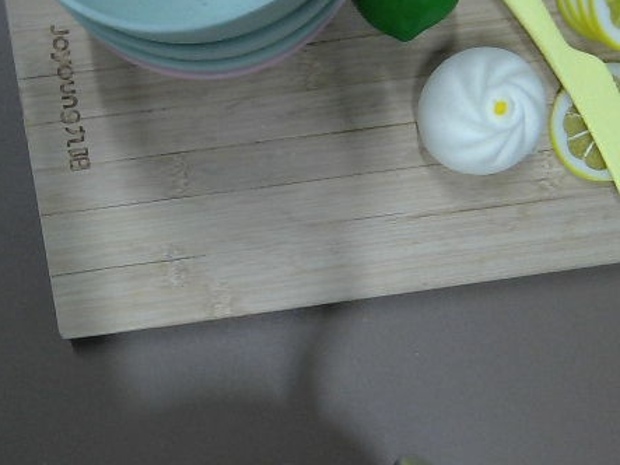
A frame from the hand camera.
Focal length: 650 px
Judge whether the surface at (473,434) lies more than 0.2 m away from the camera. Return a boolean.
True
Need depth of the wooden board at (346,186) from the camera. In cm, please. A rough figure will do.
Depth: 33 cm.
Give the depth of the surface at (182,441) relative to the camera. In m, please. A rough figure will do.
Close to 0.35 m.
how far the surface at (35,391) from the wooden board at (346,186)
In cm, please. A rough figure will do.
I'd say 20 cm.
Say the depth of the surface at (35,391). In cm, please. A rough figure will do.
It's 33 cm away.
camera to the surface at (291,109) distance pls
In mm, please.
325 mm from the camera.
